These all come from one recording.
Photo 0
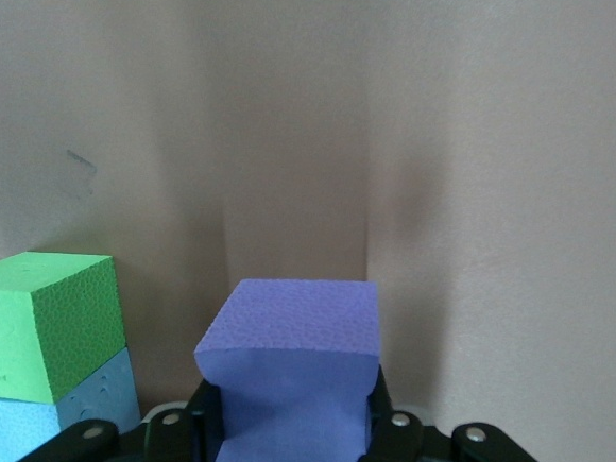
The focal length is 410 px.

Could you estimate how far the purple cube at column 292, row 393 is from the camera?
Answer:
Around 0.131 m.
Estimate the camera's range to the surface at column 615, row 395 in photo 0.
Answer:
Depth: 0.205 m.
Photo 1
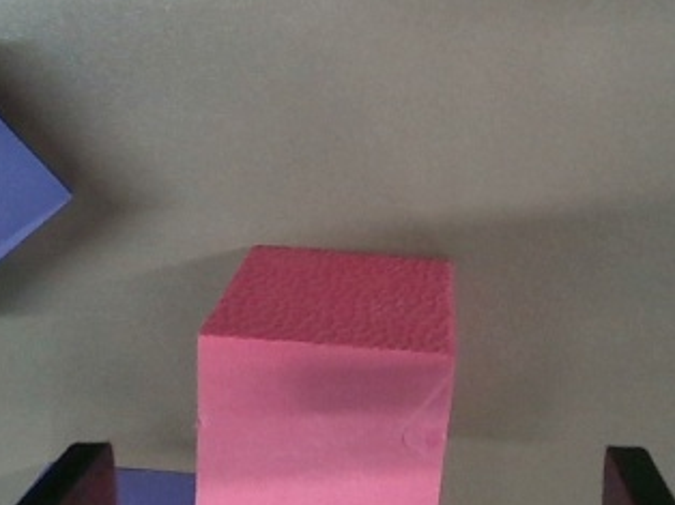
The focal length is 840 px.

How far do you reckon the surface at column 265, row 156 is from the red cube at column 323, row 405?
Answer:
roughly 0.078 m
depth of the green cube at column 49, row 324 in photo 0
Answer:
It's about 0.203 m away.
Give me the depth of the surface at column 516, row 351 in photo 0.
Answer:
Estimated at 0.210 m.
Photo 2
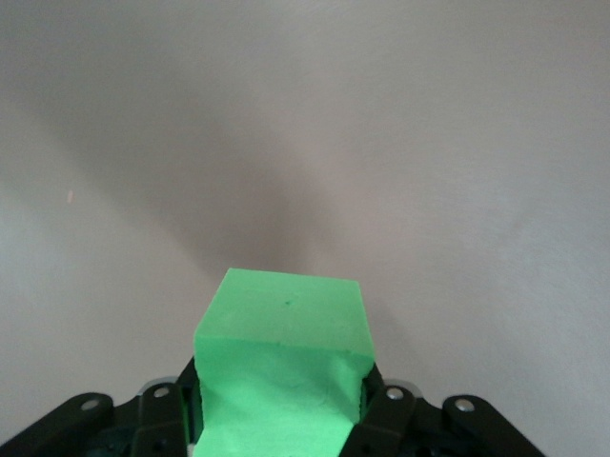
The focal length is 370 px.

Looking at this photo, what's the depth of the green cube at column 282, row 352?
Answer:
The green cube at column 282, row 352 sits about 0.120 m away.
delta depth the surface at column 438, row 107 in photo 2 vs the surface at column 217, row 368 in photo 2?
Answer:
Just about 0.093 m.
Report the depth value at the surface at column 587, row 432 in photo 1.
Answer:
The camera is 0.261 m from the surface at column 587, row 432 in photo 1.
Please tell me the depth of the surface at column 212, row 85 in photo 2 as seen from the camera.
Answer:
It's about 0.234 m away.
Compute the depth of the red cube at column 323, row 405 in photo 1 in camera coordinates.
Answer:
0.198 m, roughly.
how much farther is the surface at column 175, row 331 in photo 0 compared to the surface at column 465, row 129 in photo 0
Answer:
0.059 m farther.
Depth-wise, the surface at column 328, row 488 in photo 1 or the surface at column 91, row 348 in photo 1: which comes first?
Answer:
The surface at column 328, row 488 in photo 1 is closer to the camera.
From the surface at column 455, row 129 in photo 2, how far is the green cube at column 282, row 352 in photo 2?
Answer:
Straight line: 0.171 m.
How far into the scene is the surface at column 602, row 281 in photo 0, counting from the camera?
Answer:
Roughly 0.194 m.
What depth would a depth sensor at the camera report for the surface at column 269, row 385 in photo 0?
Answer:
Close to 0.131 m.
